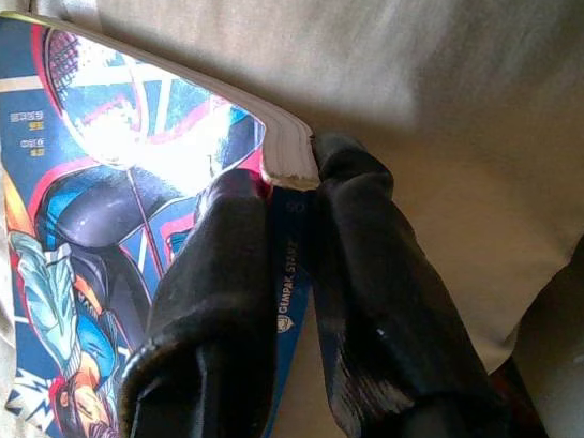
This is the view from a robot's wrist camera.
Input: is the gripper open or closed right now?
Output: it's mostly closed, with its fingers on either side of the book's spine.
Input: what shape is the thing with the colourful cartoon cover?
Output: it's rectangular, like a typical paperback.
Input: I want to know how far the comic book at (100, 180) is from the surface at (183, 135). (Unit: centimeters)
Output: 4.8
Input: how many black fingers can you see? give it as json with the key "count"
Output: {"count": 2}
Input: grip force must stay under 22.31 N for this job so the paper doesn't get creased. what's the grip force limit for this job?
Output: the grip force has to stay under 22.31 N.
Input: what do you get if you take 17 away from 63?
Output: 46
